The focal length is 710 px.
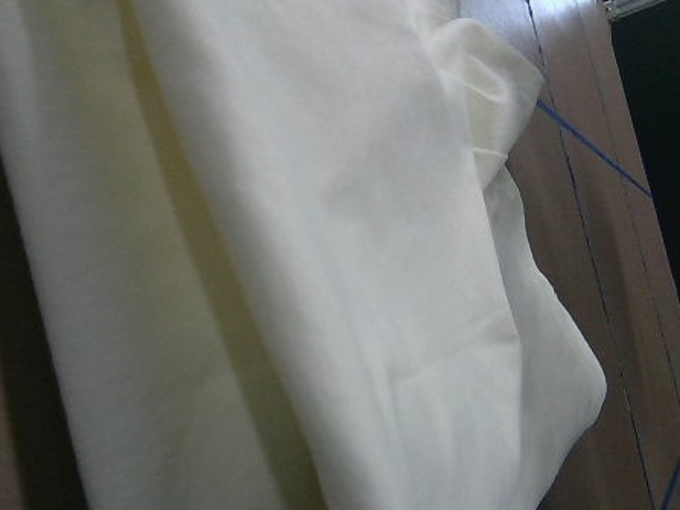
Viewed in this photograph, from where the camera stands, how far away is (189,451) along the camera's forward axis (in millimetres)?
155

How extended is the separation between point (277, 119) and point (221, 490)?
0.102 metres

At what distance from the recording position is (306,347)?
14.8cm

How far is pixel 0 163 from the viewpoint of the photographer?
0.161 meters

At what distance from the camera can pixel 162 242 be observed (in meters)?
0.162

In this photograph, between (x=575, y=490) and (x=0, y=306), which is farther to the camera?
(x=575, y=490)

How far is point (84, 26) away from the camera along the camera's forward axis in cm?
16.2

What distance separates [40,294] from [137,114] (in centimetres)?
4.6

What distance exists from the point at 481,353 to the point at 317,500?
0.112 metres

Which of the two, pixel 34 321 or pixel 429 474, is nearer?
pixel 34 321

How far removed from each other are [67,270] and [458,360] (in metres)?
0.135

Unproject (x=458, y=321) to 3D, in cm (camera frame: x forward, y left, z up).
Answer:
(24.8, -4.2, -2.4)

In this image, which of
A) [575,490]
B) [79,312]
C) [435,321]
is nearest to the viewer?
[79,312]

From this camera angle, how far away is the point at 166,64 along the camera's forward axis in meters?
0.156

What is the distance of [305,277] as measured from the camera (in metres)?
0.153

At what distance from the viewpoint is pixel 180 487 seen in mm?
153

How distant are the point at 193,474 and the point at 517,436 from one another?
135 millimetres

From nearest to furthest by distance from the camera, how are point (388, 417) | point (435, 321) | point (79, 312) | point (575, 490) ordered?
point (79, 312) < point (388, 417) < point (435, 321) < point (575, 490)

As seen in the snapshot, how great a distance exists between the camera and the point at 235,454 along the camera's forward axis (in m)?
0.157

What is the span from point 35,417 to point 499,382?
0.159m

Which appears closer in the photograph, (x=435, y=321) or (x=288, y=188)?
(x=288, y=188)

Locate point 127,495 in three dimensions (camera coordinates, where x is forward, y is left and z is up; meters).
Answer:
(0.148, 0.044, -0.050)

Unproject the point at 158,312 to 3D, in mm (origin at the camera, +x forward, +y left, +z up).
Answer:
(158, 40, -13)
